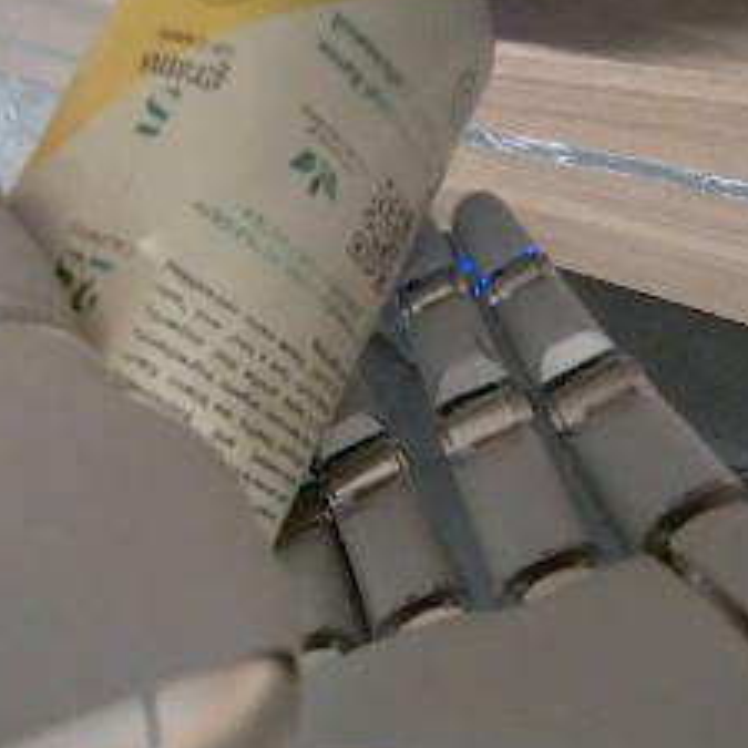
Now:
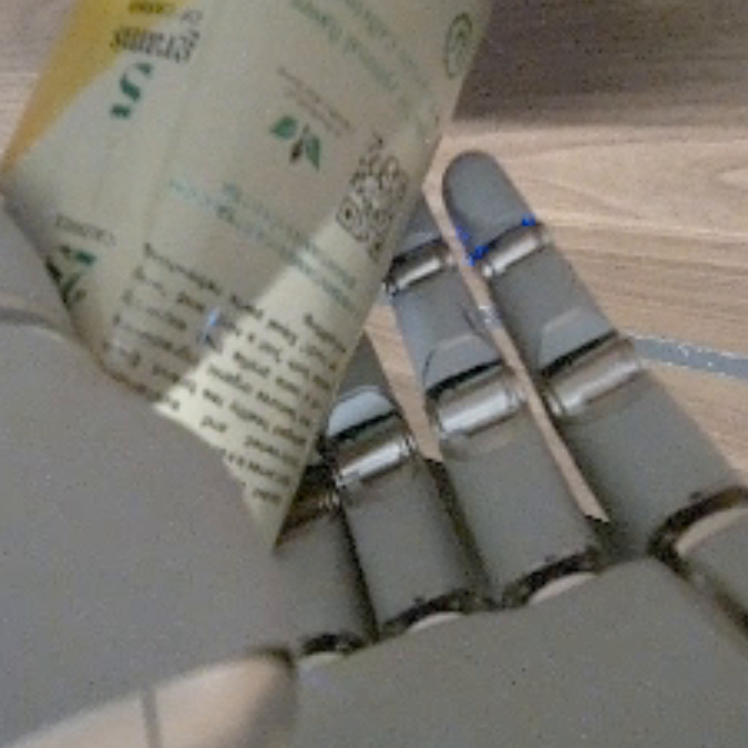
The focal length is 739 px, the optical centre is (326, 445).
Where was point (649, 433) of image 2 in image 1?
moved
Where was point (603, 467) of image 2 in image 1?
on the gripper
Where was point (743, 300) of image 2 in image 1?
out of view
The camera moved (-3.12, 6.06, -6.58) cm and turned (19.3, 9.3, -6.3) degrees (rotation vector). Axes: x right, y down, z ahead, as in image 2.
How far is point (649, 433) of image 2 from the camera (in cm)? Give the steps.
Same point in image 1: it moved, so can't triangulate
Estimated depth ≈ 9.9 cm
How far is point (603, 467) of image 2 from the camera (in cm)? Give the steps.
Same point in image 1: it moves with the camera, so can't triangulate
Estimated depth ≈ 10.1 cm
